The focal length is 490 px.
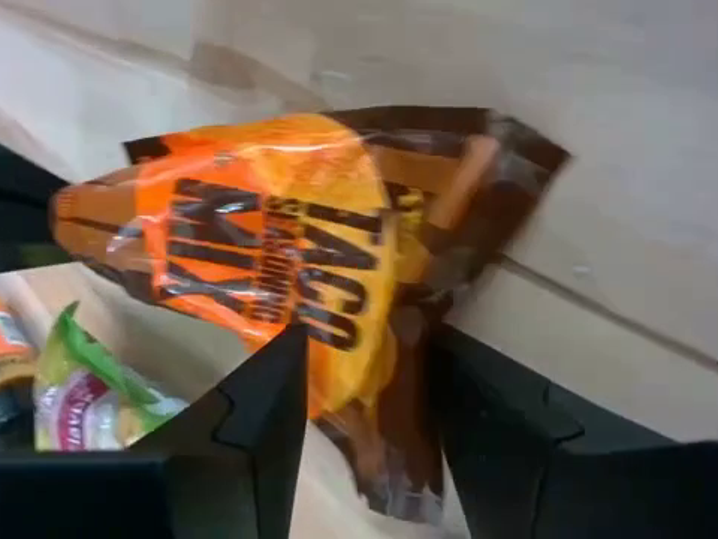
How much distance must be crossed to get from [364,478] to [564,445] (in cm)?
5.7

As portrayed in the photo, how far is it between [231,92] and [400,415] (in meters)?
0.100

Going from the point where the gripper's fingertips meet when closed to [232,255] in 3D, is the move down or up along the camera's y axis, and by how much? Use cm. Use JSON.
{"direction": "up", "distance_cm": 2.1}

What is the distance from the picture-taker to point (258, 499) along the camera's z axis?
6.0 centimetres

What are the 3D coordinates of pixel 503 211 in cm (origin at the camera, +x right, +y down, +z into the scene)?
(2.7, -1.1, 9.2)

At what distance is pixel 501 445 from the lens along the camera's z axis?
0.079m

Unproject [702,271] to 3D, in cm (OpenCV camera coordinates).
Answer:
(5.4, 0.0, 8.0)

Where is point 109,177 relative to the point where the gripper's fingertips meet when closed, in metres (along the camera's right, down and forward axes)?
(-0.066, -0.041, 0.008)

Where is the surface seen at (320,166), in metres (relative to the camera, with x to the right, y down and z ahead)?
(-0.008, -0.021, 0.100)

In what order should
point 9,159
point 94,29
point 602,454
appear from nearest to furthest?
point 602,454, point 9,159, point 94,29

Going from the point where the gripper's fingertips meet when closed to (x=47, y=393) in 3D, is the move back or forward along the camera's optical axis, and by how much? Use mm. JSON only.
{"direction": "forward", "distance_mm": 61}

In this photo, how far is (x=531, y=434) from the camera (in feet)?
0.228

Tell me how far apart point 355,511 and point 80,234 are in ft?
0.341

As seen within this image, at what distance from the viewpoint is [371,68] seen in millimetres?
110

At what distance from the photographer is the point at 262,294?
106mm

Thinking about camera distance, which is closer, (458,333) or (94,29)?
(458,333)

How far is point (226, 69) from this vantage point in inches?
5.44

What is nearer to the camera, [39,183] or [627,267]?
[627,267]

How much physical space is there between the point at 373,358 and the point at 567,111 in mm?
58

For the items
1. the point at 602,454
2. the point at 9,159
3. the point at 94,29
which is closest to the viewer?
the point at 602,454

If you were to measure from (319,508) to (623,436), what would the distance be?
0.340 feet

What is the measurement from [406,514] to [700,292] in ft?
0.236

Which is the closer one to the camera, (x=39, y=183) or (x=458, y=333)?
(x=458, y=333)

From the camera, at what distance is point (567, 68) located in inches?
3.40

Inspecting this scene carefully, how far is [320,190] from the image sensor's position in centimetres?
10.0

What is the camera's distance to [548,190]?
9.1 cm

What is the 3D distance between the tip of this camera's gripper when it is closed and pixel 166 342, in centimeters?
10.3
